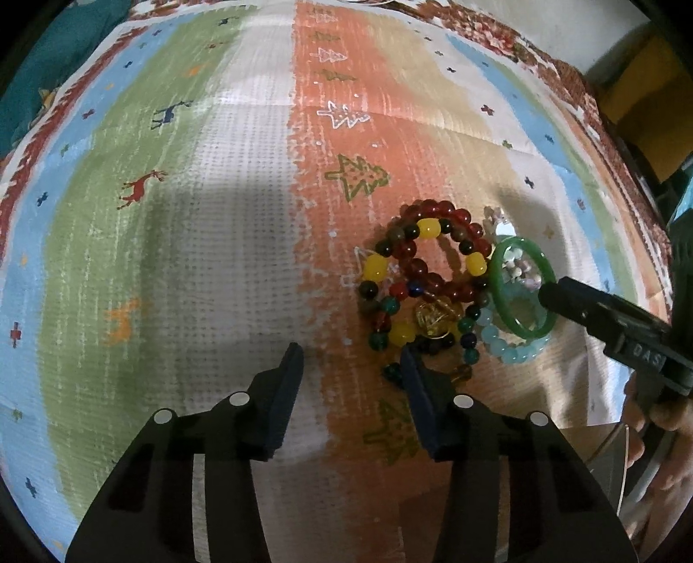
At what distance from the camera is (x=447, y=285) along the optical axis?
14.9 centimetres

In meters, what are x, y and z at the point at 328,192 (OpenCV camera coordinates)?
(-0.013, -0.056, 0.152)

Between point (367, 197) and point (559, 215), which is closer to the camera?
point (367, 197)

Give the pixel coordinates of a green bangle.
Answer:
(522, 287)

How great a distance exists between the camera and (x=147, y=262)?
4.36 inches

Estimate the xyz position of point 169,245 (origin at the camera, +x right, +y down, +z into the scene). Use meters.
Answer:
(-0.096, -0.022, 0.117)

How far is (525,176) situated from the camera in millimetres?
220

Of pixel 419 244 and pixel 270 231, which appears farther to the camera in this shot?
pixel 419 244

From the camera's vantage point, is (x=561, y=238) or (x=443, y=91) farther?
(x=443, y=91)

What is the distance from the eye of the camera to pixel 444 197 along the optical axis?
176 millimetres

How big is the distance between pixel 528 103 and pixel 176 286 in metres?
0.586

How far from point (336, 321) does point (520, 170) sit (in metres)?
0.251

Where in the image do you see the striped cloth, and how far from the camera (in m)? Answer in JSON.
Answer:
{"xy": [173, 242], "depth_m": 0.118}

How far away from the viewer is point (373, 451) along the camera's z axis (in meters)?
0.112

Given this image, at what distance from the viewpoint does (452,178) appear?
0.604ft

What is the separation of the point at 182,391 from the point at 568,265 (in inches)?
12.45

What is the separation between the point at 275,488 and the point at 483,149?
306mm

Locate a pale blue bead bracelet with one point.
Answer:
[513,346]

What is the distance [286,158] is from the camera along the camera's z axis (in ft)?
0.498

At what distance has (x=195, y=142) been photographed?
0.139 m
